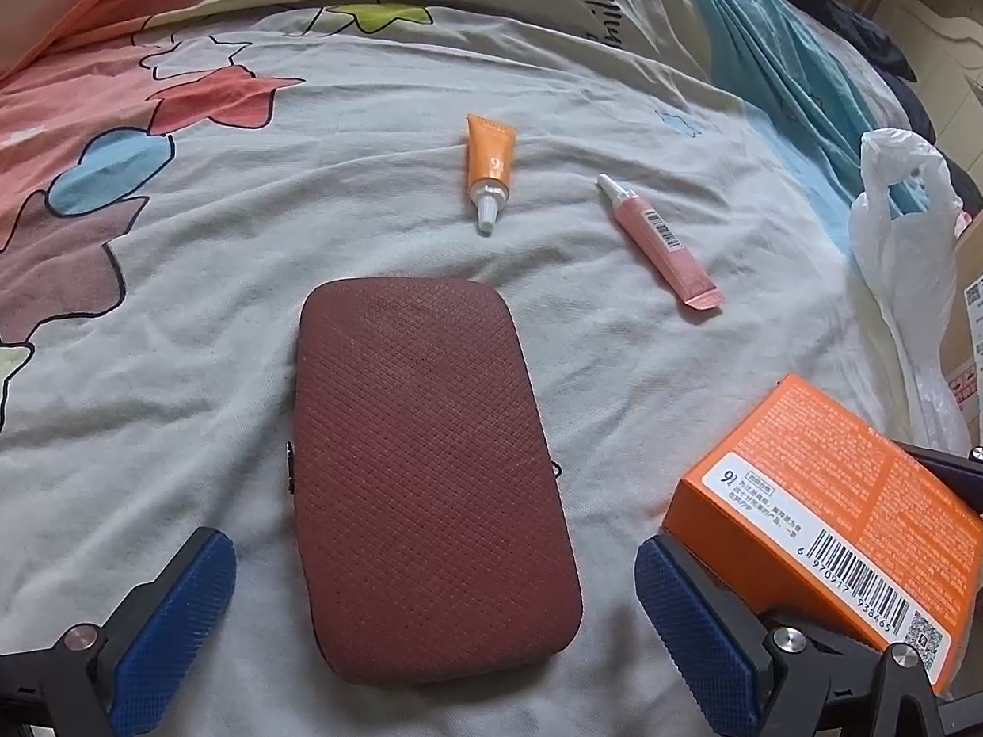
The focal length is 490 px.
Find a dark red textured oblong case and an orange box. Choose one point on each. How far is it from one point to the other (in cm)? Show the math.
Dark red textured oblong case: at (428, 513), depth ≈ 10.5 cm
Orange box: at (807, 510), depth ≈ 9.9 cm
Offset in the image plane ≈ 10.0 cm
Depth offset = 10.5 − 9.9 = 0.6 cm
Total distance = √(offset in the image plane² + depth offset²) = √(10.0² + 0.6²) = 10.0 cm
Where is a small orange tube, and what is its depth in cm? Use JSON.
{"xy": [490, 142], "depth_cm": 18.2}
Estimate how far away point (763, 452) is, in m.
0.12
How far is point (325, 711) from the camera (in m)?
0.09
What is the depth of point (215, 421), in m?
0.12
